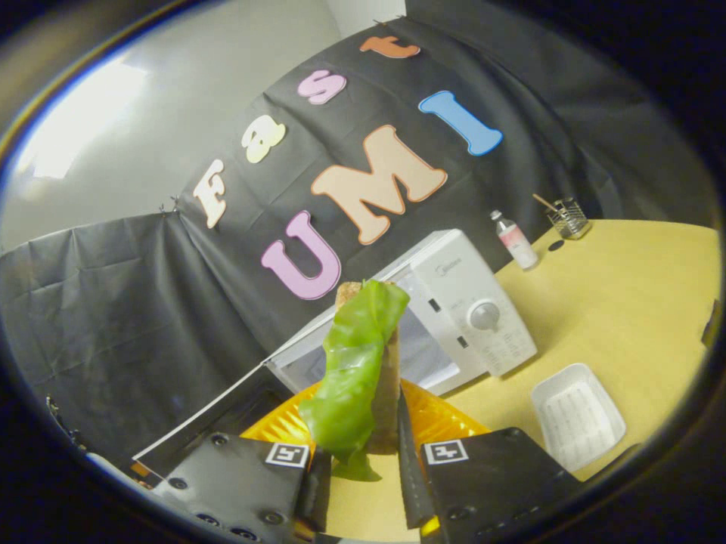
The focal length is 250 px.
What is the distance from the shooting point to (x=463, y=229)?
2.240ft

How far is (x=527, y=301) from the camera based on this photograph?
0.458 metres

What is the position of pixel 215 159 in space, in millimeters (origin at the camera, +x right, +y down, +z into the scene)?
(-699, -615, 883)

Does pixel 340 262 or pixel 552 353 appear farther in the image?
pixel 340 262

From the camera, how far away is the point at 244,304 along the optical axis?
0.976 meters

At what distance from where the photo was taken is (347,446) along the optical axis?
0.071 metres

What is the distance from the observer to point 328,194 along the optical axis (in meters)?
0.765

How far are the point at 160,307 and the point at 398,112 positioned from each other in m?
1.169

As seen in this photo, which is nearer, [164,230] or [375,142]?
[375,142]

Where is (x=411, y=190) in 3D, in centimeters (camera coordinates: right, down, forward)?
(14.6, -28.5, 69.4)

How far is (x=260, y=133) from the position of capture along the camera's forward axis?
79.4 cm

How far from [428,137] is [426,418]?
0.803 meters

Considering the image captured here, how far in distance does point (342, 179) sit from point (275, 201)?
0.273 metres

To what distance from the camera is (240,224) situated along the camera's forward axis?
0.896 metres

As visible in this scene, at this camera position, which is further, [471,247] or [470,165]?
[470,165]

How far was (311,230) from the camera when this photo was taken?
809 millimetres

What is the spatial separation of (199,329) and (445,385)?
911 mm

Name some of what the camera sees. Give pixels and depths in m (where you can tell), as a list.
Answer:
- mesh pen holder (567, 217)
- small bottle (515, 241): 0.539 m
- white rectangular tray (578, 415)
- food (355, 362): 0.098 m
- wooden table (631, 302)
- white microwave (473, 302): 0.277 m
